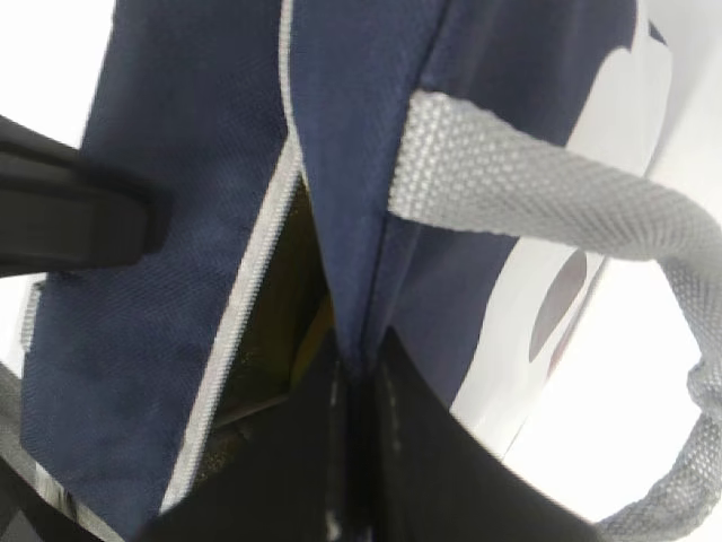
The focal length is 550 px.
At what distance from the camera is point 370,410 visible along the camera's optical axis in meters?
0.097

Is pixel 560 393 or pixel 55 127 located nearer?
pixel 560 393

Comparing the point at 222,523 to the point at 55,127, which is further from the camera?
the point at 55,127

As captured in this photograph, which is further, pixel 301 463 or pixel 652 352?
pixel 652 352

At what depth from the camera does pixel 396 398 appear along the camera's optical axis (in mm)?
88

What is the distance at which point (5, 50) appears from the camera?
0.582 m

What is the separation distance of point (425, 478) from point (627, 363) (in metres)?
0.304

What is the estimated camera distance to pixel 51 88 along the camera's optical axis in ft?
1.805

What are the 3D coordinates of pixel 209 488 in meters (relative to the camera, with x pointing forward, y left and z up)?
(0.066, 0.018, -0.028)

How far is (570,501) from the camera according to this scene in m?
0.350

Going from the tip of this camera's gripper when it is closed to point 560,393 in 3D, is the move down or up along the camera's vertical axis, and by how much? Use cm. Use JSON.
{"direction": "down", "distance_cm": 6.4}

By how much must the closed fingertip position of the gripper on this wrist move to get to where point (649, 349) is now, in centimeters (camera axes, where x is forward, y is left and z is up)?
(20.3, -16.7, -3.2)

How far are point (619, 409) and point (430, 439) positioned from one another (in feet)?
0.993

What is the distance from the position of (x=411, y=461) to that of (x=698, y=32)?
0.322 m

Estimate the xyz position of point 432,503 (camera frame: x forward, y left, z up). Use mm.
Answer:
(62, -8, -28)

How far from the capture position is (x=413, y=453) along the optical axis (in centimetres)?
7.3

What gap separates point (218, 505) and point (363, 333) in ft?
0.137

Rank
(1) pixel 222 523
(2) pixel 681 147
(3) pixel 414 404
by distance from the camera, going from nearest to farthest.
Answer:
(1) pixel 222 523 < (3) pixel 414 404 < (2) pixel 681 147

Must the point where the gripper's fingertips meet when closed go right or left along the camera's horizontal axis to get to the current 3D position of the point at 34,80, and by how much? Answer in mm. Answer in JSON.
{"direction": "left", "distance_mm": 330}

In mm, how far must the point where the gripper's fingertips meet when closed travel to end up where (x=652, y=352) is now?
265

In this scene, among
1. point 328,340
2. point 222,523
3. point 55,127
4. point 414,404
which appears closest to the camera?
point 222,523

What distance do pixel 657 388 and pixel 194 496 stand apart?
0.325 meters

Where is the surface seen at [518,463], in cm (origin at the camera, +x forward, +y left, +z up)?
(36.2, -10.1, -13.8)

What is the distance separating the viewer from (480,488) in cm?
6.5

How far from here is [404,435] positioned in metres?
0.078

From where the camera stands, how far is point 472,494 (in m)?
0.064

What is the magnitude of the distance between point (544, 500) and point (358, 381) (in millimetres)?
42
